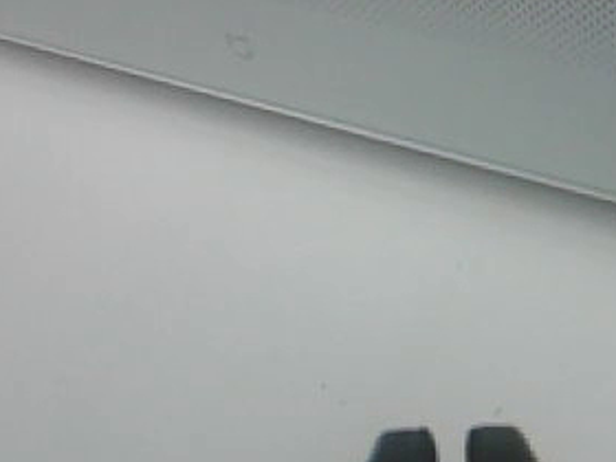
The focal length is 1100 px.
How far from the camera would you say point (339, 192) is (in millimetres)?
309

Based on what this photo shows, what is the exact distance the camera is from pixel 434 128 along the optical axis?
27.7 centimetres

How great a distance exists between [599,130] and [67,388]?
15.0cm

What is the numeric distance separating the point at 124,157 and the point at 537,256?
13.3 centimetres

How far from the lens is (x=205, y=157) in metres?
0.331

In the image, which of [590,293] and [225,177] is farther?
[225,177]

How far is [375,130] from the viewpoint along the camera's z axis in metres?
0.292

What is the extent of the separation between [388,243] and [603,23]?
0.313ft

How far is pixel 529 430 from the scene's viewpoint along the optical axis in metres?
0.249

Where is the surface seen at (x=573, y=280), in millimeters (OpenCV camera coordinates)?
(66, 13, 271)

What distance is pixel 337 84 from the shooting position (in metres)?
0.285

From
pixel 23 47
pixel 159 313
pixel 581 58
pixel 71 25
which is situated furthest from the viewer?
pixel 23 47

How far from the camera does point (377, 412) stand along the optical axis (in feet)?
0.863

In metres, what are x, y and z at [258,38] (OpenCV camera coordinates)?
(-0.013, -0.050, 0.288)

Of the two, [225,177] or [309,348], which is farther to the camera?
[225,177]

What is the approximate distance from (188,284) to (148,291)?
1.1 cm

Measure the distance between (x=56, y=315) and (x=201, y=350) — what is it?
4.6 centimetres

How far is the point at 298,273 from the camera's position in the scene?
295 millimetres

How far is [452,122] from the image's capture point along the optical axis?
0.892ft

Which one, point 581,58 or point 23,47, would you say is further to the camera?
point 23,47

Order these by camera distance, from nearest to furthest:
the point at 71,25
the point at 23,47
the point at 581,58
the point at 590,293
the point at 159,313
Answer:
1. the point at 581,58
2. the point at 590,293
3. the point at 159,313
4. the point at 71,25
5. the point at 23,47

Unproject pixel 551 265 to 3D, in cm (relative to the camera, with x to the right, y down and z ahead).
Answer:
(6.2, 0.9, 27.6)

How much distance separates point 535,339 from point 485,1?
84mm
